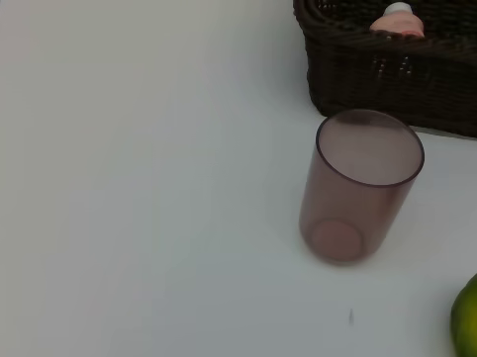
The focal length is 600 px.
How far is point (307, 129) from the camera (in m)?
0.517
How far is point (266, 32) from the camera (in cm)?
58.9
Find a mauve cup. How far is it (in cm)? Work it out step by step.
Position in the image: (368, 158)
Endpoints: (346, 263), (377, 112)
Apparent size = sqrt((377 - 346)**2 + (263 - 112)**2) = 154 px
Actual size ~ 10.6 cm
Depth = focal length * actual size / apparent size = 600 * 10.6 / 154 = 41.3 cm
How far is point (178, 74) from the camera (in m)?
0.538
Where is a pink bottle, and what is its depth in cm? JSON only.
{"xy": [399, 19], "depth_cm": 53.5}
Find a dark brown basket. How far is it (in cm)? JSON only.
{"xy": [447, 83], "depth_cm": 47.5}
